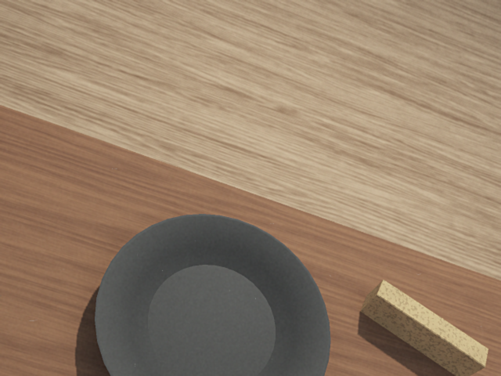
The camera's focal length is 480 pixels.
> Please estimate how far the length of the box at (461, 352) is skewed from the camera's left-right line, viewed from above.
30 degrees.
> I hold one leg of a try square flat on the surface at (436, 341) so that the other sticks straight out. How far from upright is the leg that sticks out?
90 degrees.
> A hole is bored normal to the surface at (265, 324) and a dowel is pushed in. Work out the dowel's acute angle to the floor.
90 degrees.
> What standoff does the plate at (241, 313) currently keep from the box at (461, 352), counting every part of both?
5 cm.
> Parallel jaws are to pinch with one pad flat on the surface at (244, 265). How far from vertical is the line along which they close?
23 degrees.
